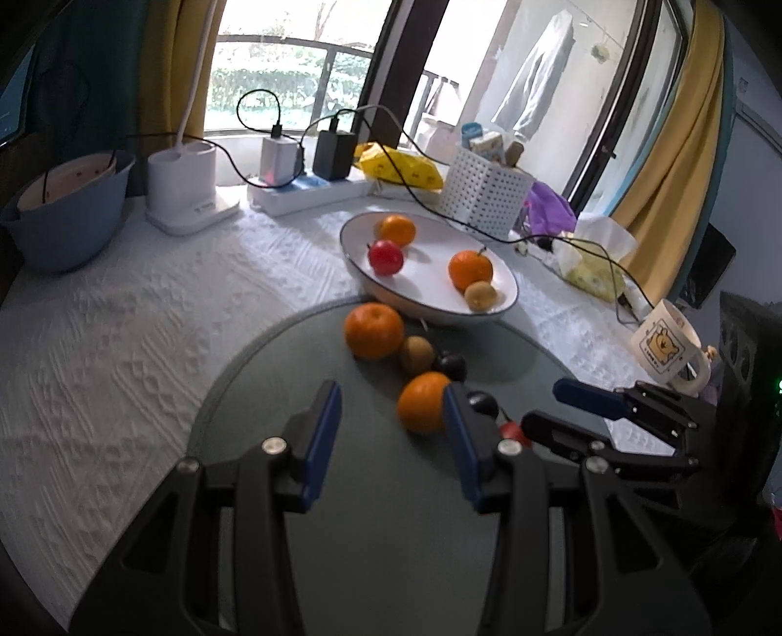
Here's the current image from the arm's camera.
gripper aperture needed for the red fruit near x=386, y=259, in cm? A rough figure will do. 3 cm
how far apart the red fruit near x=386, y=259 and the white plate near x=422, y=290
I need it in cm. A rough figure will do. 5 cm
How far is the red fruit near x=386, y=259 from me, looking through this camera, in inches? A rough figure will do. 10 in
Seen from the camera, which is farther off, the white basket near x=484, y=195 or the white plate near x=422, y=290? the white basket
